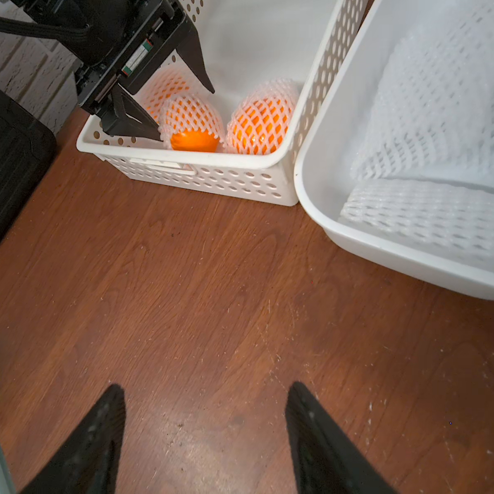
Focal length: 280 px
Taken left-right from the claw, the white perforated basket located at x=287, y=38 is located 9.3 centimetres right.
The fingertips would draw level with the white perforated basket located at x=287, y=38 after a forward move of 33.1 centimetres.
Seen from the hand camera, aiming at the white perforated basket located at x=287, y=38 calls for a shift up.
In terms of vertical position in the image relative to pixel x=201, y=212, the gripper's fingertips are further down.
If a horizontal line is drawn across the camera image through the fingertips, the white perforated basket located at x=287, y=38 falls above it.
